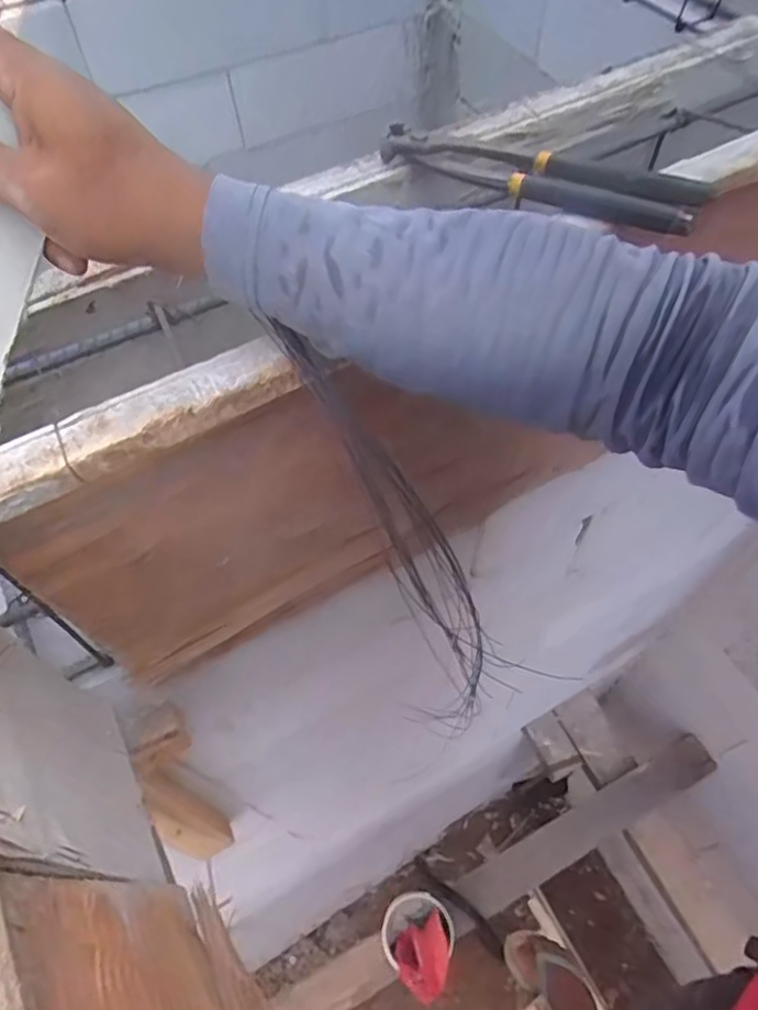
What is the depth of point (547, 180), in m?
0.40
